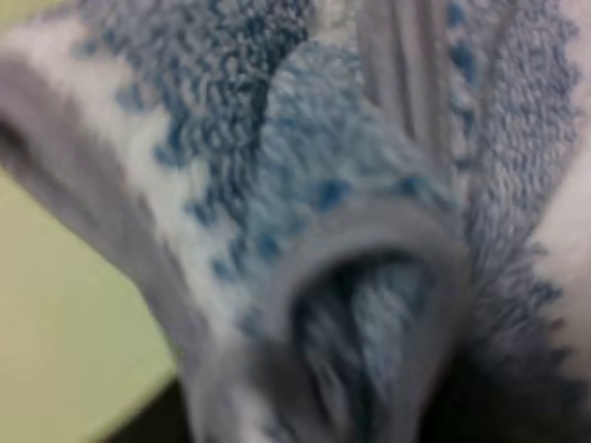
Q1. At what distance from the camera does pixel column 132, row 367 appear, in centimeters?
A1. 19.2 cm

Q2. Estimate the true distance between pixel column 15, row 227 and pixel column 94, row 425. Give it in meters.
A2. 0.073 m

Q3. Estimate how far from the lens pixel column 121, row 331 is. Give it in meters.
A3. 0.193 m

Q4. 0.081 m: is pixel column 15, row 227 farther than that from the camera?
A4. yes

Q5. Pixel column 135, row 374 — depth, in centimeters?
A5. 19.2 cm

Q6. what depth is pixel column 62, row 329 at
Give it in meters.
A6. 0.193 m

